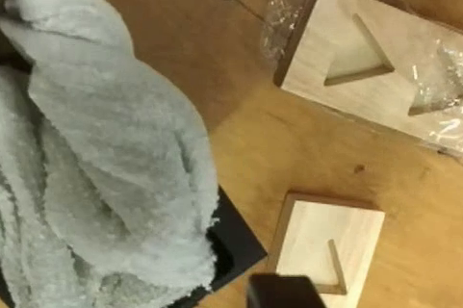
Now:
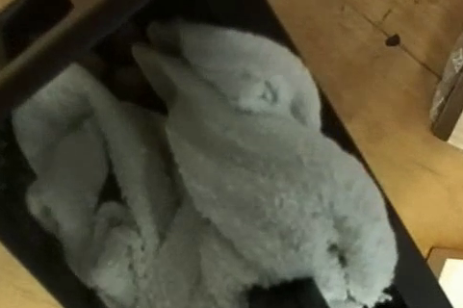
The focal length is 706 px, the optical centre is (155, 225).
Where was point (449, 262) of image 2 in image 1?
[298, 203]
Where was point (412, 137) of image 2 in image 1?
[257, 86]
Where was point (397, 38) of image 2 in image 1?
out of view
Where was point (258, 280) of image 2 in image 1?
moved
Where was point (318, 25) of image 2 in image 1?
out of view
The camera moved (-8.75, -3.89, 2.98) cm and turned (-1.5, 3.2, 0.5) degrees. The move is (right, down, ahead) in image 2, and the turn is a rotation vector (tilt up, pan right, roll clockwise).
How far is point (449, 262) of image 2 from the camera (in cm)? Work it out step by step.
Same point in image 1: (298, 203)
Lens distortion: small
Corrected for the turn = (298, 203) rotated by (1.5, -3.2, -0.5) degrees = (257, 184)
Parallax in x = 257 − 449 = -192 px
Pixels from centre = 257 − 155 = 102 px
Depth = (focal length × move right − pixels from centre × move ahead) / parallax = (706 × (-8.75) − 102 × 2.98) / (-192) = (-6177.5 − 303.96) / (-192) = -6481.46 / (-192) = 33.8 cm
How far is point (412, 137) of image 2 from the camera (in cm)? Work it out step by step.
Same point in image 1: (257, 86)
Lens distortion: small
Corrected for the turn = (257, 86) rotated by (1.5, -3.2, -0.5) degrees = (216, 67)
Parallax in x = 216 − 412 = -196 px
Pixels from centre = 216 − 155 = 61 px
Depth = (focal length × move right − pixels from centre × move ahead) / parallax = (706 × (-8.75) − 61 × 2.98) / (-196) = (-6177.5 − 181.78) / (-196) = -6359.28 / (-196) = 32.4 cm
